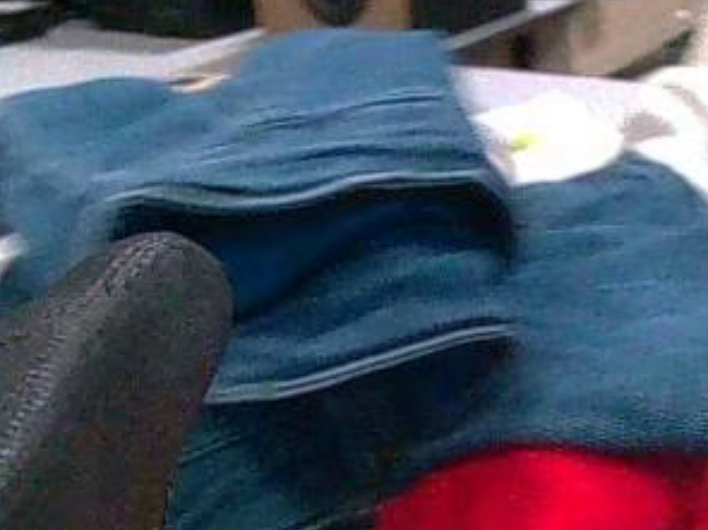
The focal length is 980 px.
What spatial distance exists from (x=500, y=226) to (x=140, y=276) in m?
0.134

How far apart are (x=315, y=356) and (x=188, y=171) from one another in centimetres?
4.6

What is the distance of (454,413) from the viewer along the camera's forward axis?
0.214 meters

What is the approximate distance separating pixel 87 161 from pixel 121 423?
19.6 cm

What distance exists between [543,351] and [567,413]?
25 millimetres

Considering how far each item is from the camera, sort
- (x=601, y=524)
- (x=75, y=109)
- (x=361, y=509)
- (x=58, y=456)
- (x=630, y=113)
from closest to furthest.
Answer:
(x=58, y=456), (x=601, y=524), (x=361, y=509), (x=75, y=109), (x=630, y=113)

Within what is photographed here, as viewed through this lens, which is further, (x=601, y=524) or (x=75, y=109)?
(x=75, y=109)

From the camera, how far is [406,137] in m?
0.212

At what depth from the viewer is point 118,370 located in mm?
79

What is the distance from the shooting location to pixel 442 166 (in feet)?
0.669

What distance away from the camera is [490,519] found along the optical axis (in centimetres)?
19.0

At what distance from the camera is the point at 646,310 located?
0.232 meters

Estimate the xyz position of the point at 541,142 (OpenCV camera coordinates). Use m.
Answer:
(0.094, -0.061, 0.483)

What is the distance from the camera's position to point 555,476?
186 millimetres

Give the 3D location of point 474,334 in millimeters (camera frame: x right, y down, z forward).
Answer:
(24, 14, 196)

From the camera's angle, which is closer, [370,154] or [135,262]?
[135,262]

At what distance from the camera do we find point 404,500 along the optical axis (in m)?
0.215

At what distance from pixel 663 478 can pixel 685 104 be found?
0.762 feet

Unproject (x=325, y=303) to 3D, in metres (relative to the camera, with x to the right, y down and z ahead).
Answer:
(-0.006, 0.008, 0.206)

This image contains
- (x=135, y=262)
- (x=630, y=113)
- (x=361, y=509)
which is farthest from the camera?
(x=630, y=113)

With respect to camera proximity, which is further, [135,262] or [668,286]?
[668,286]

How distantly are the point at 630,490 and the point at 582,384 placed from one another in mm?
26

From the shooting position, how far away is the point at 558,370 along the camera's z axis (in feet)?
0.693
